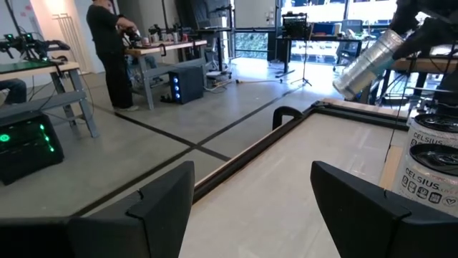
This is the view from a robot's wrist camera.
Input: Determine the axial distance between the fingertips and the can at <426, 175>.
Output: 3.2 inches.
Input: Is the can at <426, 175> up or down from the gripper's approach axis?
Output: Down.
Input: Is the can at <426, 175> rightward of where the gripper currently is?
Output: Yes.
